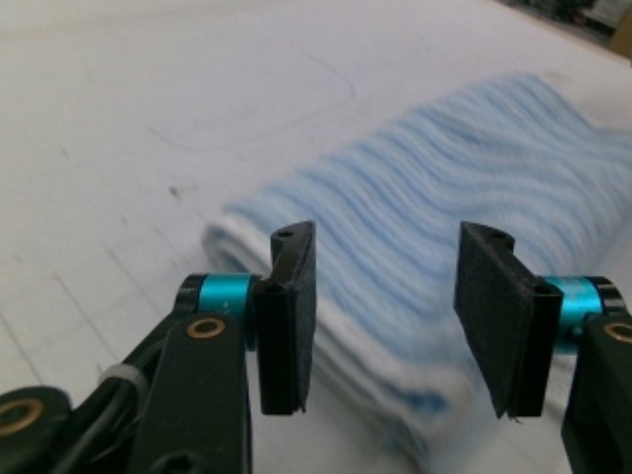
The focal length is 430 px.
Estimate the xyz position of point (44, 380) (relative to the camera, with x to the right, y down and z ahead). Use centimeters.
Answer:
(-8.3, 4.4, 13.7)

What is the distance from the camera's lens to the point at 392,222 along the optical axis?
0.657 ft

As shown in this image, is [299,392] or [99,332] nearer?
[299,392]

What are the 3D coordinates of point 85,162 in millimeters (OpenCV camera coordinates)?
(-108, -35, 209)

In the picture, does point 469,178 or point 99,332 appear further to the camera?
point 469,178

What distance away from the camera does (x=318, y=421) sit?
139 mm

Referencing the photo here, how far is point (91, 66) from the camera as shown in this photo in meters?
0.271

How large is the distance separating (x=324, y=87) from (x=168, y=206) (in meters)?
0.154

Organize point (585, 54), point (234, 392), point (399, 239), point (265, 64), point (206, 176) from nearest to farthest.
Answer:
1. point (234, 392)
2. point (399, 239)
3. point (206, 176)
4. point (265, 64)
5. point (585, 54)

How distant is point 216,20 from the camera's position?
349 mm

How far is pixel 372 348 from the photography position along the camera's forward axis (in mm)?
144

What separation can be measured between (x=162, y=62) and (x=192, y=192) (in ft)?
0.437

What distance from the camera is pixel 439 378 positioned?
0.451 feet

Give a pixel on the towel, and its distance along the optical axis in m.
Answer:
[480, 168], 0.239 m

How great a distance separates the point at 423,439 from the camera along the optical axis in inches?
5.18

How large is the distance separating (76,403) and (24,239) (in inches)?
2.99

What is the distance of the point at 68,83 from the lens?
25.3 centimetres

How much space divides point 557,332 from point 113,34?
0.335 metres
